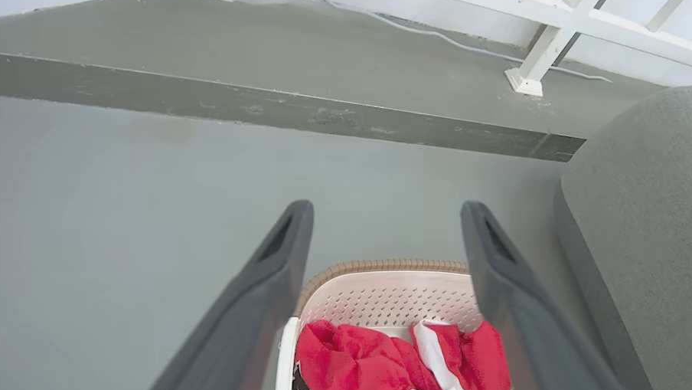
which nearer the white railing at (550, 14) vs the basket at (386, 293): the basket
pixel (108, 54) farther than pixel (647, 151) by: 12 cm
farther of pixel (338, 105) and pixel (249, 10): pixel (249, 10)
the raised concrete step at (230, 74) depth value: 59 cm
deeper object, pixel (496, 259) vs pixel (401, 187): pixel (401, 187)
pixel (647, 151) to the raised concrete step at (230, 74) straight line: 59 cm
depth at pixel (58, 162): 52 cm
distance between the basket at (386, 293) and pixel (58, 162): 47 cm
